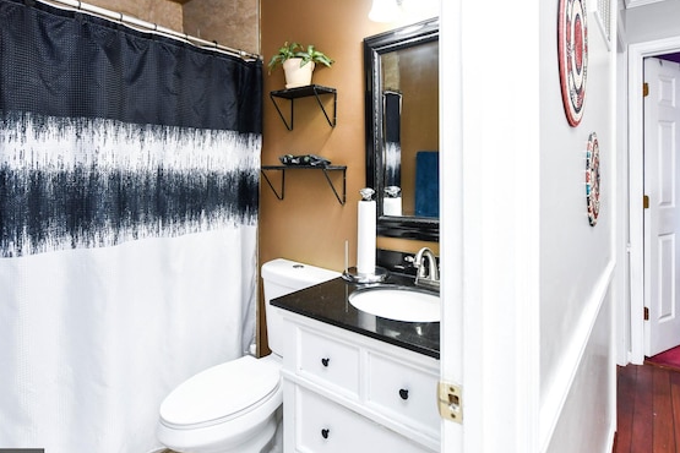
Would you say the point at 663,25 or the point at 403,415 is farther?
the point at 663,25

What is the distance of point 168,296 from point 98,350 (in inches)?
13.3

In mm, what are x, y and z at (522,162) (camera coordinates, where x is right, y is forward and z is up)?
(258, 591, 91)

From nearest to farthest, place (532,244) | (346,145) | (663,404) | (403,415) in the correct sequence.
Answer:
(532,244) < (403,415) < (346,145) < (663,404)

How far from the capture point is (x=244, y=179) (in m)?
2.25

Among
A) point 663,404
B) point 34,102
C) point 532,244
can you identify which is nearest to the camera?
point 532,244

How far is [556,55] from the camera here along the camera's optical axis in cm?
81

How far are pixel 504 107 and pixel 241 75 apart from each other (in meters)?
1.86

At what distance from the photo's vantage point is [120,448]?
5.95 ft

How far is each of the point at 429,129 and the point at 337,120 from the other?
1.58 ft

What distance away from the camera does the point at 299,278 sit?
189 centimetres

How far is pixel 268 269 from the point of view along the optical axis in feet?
6.62

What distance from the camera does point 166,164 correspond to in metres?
1.91

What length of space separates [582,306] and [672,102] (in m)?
2.43

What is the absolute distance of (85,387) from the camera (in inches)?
67.5

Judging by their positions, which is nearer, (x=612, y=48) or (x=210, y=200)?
(x=612, y=48)

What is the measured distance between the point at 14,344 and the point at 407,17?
6.22 feet

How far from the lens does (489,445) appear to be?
63 cm

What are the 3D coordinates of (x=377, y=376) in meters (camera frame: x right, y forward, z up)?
(0.10, 1.16, -0.41)

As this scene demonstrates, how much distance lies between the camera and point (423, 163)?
169cm

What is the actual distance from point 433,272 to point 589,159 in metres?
0.62

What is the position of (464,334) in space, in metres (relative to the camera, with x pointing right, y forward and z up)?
(0.19, 0.63, -0.16)

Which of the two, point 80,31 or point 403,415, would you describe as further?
point 80,31
